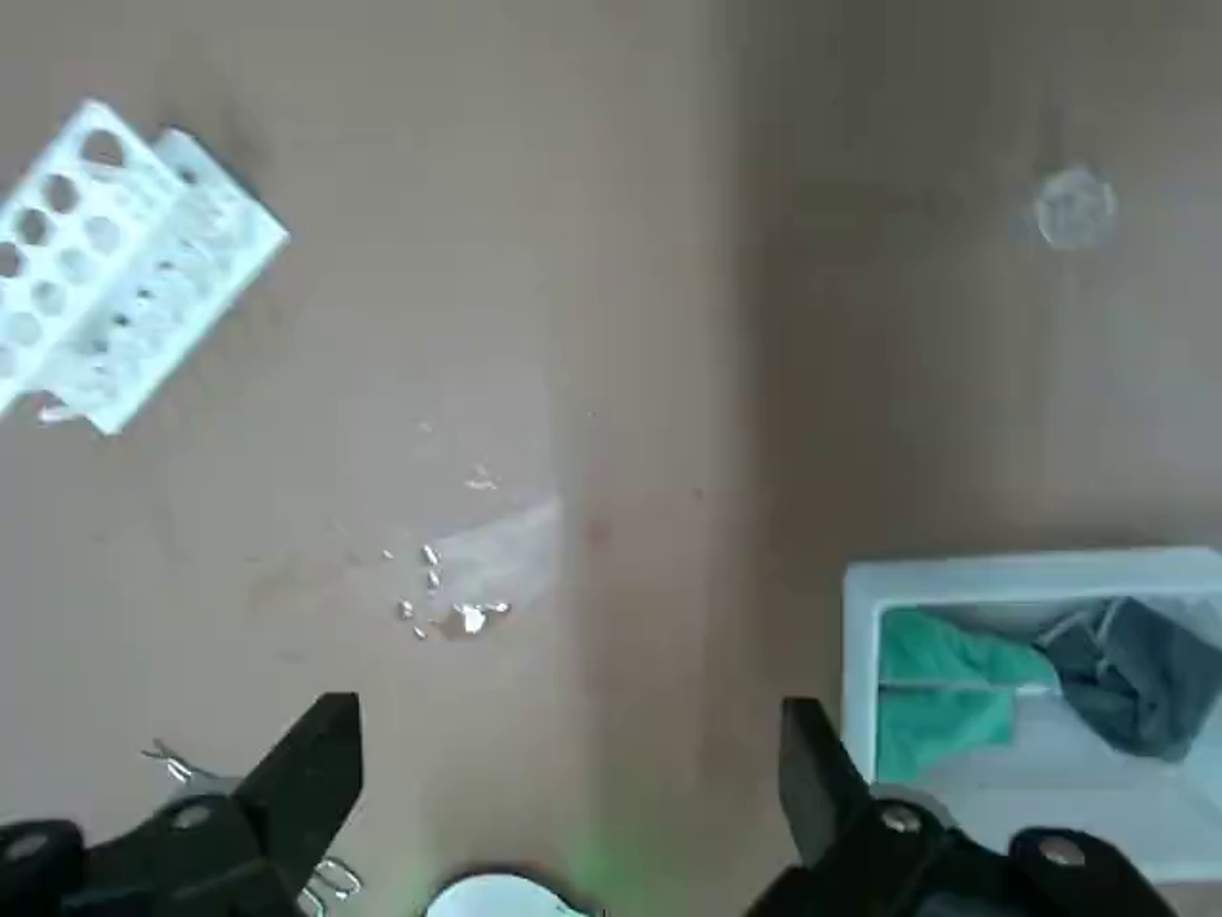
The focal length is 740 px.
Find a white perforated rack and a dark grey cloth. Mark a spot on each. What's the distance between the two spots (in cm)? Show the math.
White perforated rack: pixel (134, 243), depth: about 45.4 cm
Dark grey cloth: pixel (1138, 677), depth: about 60.0 cm
Offset in the image plane: about 78.9 cm
Depth offset = 60.0 - 45.4 = 14.6 cm
Distance = sqrt(offset in the image plane^2 + depth offset^2) = sqrt(78.9^2 + 14.6^2) = 80.2 cm
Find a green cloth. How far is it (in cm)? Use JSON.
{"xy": [948, 679], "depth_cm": 57.1}
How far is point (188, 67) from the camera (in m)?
0.52
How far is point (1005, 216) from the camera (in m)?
0.54
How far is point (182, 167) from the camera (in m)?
0.53
